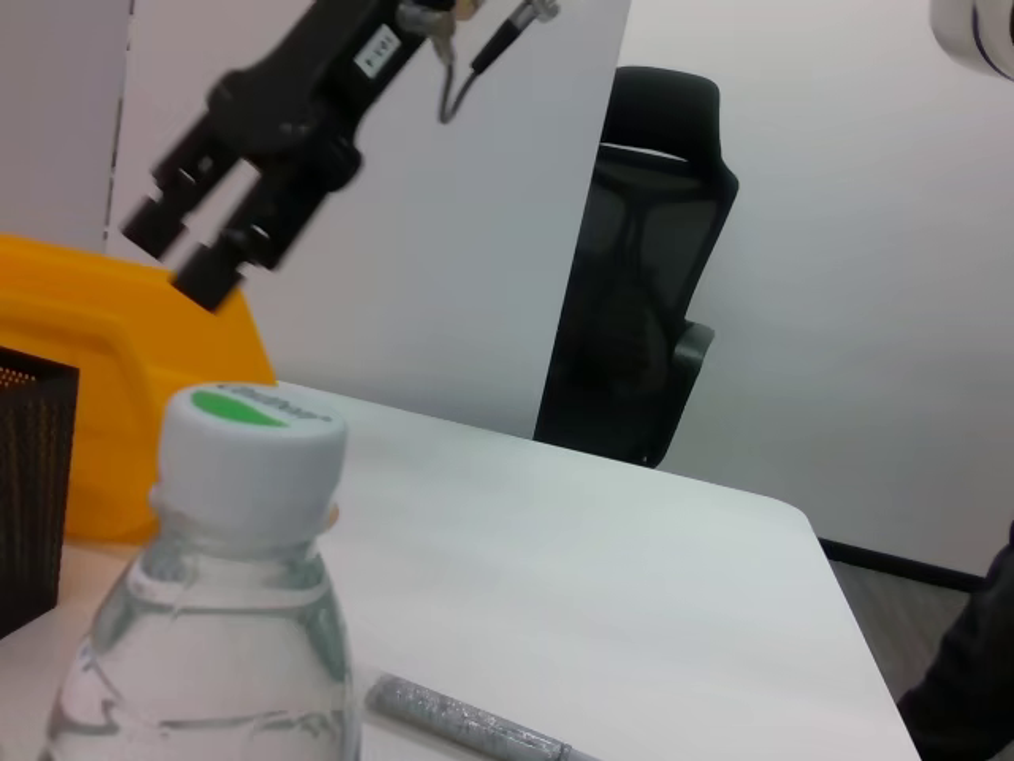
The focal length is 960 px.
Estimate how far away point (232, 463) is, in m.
0.15
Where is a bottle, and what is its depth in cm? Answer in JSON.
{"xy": [213, 658], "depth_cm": 16.1}
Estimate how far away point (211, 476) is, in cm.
15.6
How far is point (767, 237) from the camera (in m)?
2.57
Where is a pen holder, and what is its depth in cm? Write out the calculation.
Location: (37, 387)
Opposite edges: (38, 359), (38, 615)
Size in the image = 615 − 359 = 256 px
Physical size ≈ 11.0 cm
Depth = focal length × physical size / size in the image = 960 × 11.0 / 256 = 41.2 cm
